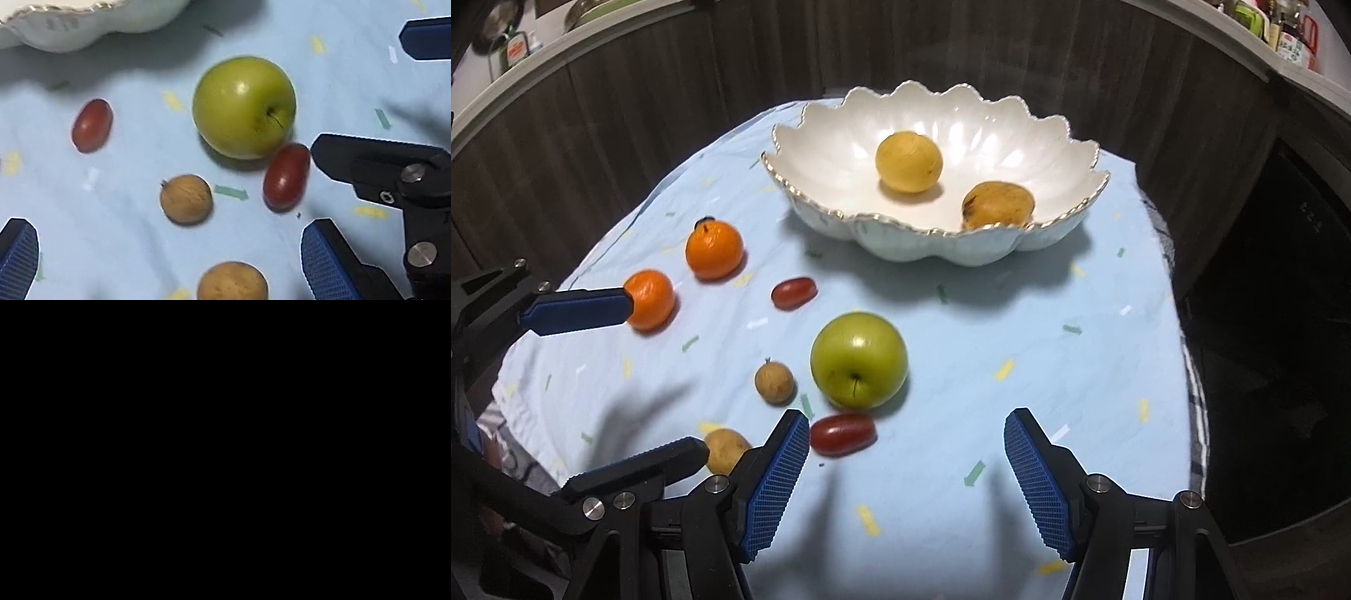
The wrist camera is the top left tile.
need width of the green apple at pixel x=242, y=105
Answer: 48 mm
